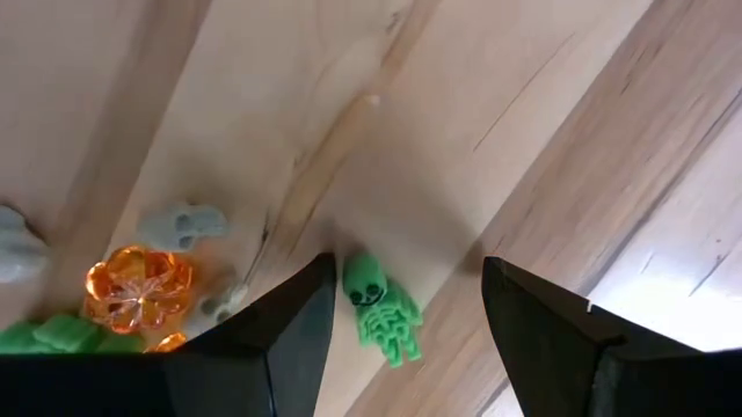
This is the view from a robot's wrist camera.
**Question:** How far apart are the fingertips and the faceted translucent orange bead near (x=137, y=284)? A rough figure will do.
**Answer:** 7cm

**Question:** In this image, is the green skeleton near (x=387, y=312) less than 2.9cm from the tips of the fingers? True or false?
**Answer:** true

